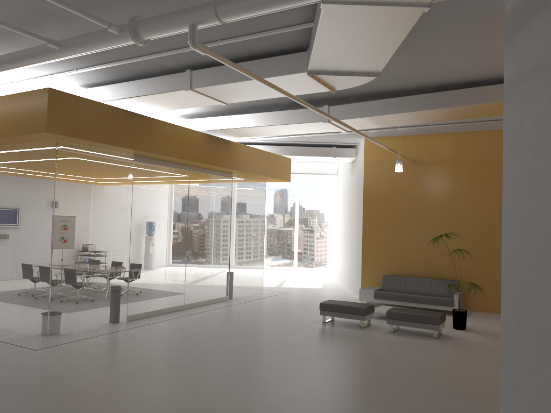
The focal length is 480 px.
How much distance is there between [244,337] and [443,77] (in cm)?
555

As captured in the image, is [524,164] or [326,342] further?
[326,342]

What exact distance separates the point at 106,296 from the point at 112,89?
3792 millimetres

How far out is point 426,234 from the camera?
12438mm

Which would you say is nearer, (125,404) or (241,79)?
(125,404)

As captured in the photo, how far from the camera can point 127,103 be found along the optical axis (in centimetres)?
866

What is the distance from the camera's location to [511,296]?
4995 mm

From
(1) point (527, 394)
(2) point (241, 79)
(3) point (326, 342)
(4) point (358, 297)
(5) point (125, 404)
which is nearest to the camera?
(1) point (527, 394)

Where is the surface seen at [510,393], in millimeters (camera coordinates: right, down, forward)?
(2440, 1944, 4946)

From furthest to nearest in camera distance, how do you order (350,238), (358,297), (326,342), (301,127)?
(350,238), (358,297), (301,127), (326,342)

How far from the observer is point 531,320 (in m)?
4.59

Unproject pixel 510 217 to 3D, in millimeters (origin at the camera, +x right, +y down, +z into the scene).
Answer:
(2495, 117, 5070)

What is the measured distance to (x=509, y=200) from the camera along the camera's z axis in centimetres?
510

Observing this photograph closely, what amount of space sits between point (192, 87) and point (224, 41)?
4.19ft

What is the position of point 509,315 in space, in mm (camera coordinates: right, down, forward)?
(2464, 1151, 5017)

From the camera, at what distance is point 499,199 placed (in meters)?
11.6

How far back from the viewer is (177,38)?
656cm

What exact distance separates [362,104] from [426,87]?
1.16 m

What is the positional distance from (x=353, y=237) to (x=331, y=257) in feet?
17.0

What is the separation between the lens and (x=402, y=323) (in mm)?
9008

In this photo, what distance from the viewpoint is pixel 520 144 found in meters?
4.90

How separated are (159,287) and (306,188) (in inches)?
481

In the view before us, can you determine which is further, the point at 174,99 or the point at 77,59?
the point at 174,99
